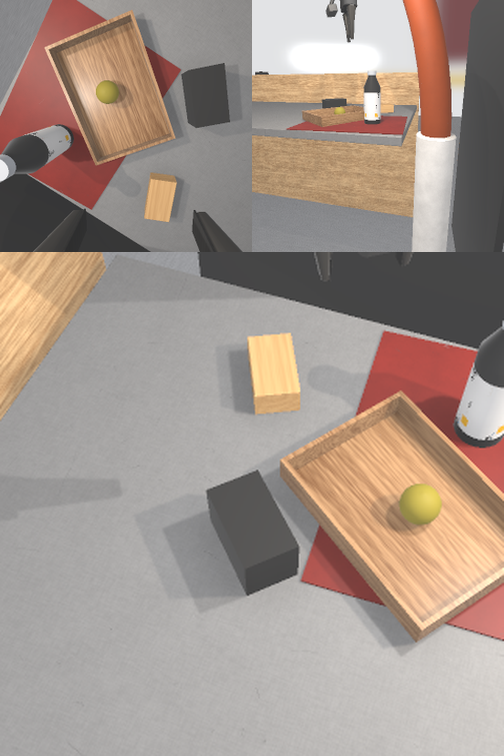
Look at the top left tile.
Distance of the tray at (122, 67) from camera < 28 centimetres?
No

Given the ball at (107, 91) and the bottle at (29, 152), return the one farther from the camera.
The ball

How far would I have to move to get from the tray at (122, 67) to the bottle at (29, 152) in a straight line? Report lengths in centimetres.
About 21.9 centimetres

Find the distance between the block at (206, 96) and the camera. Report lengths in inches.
About 11.8 inches

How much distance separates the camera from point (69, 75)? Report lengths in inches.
About 14.9 inches

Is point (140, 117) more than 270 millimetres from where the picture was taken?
Yes

